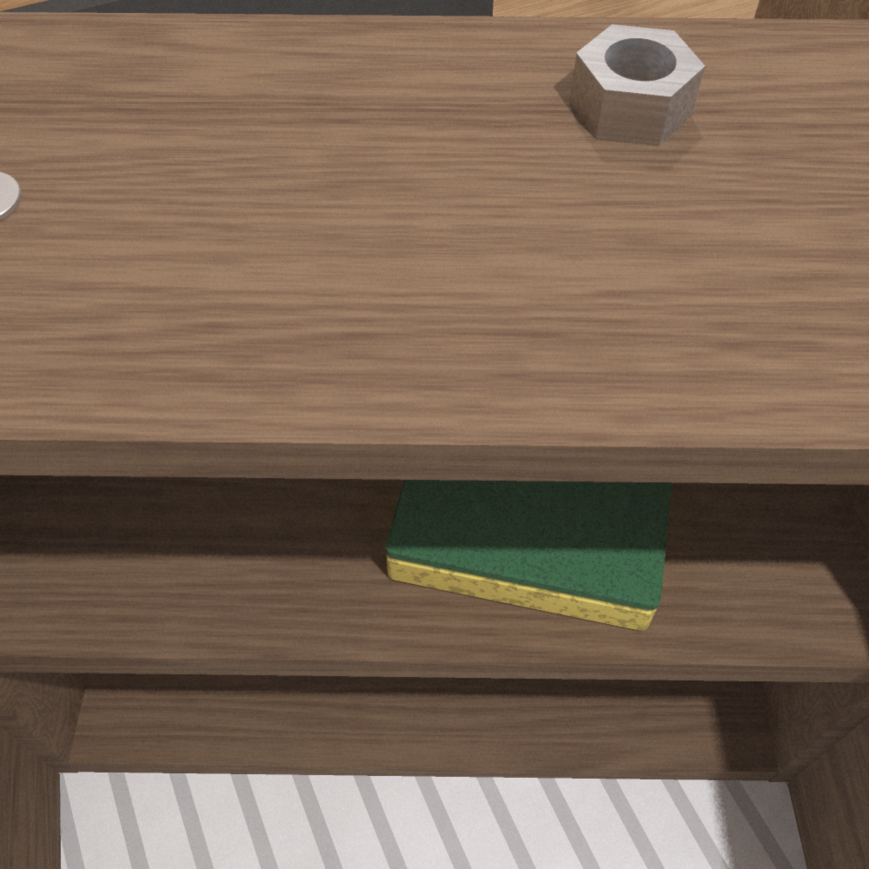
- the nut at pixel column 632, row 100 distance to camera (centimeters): 27
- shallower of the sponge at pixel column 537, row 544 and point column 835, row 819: sponge at pixel column 537, row 544
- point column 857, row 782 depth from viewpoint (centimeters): 38
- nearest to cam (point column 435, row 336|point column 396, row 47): point column 435, row 336
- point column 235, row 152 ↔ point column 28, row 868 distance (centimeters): 31
